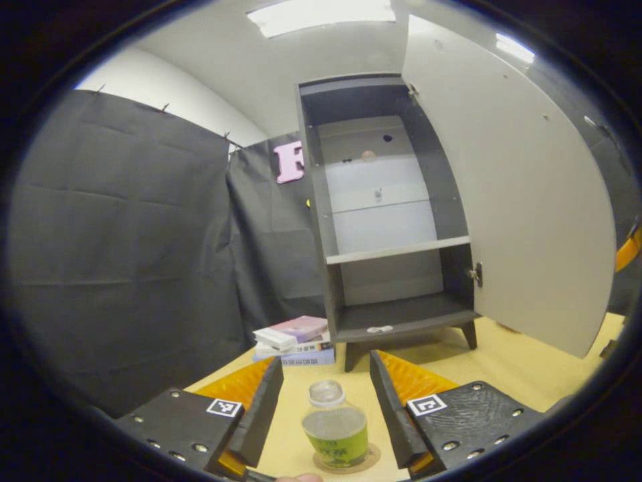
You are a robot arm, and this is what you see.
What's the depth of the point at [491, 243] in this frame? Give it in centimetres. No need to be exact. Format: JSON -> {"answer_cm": 34}
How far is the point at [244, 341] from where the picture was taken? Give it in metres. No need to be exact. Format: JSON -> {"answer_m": 1.03}
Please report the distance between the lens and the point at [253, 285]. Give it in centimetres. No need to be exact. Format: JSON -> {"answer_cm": 112}
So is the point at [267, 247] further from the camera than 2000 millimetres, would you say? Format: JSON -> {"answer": false}
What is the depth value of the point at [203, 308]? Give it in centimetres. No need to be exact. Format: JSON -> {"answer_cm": 91}
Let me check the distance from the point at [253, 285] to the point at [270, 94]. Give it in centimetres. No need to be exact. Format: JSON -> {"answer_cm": 264}
